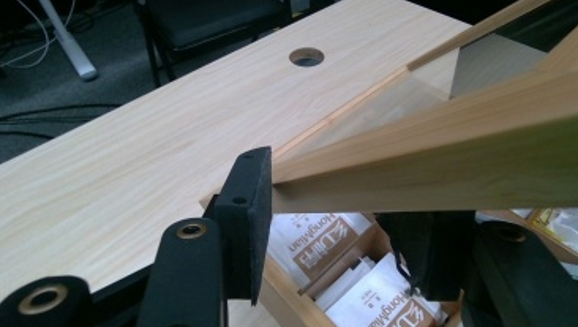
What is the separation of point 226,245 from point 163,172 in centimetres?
30.0

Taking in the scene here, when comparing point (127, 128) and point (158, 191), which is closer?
point (158, 191)

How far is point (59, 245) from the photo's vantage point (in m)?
0.305

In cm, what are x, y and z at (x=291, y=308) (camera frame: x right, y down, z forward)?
(0.1, 8.1, 19.2)

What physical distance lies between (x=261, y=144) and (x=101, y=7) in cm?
201.1

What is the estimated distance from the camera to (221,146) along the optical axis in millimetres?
376

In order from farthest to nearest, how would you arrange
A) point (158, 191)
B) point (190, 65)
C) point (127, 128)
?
point (190, 65) > point (127, 128) > point (158, 191)

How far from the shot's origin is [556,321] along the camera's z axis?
4.8 cm

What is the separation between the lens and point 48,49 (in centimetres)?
168.4

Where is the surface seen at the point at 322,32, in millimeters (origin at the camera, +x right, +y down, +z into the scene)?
(53, -203, 527)

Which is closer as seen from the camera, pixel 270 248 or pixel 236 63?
pixel 270 248

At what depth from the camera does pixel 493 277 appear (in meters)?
0.061

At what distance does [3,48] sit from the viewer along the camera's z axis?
5.577ft

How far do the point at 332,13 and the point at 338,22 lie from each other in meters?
0.033

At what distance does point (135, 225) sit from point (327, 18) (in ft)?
1.411

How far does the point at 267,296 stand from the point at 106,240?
167mm

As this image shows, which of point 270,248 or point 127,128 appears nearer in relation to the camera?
point 270,248

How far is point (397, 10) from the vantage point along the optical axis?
56.3 centimetres

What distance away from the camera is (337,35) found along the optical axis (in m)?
0.518

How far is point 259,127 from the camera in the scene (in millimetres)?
393

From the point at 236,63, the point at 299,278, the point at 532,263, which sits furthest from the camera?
the point at 236,63

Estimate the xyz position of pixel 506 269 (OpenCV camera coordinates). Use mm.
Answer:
(38, 19, 59)

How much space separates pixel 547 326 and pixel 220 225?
0.061 meters
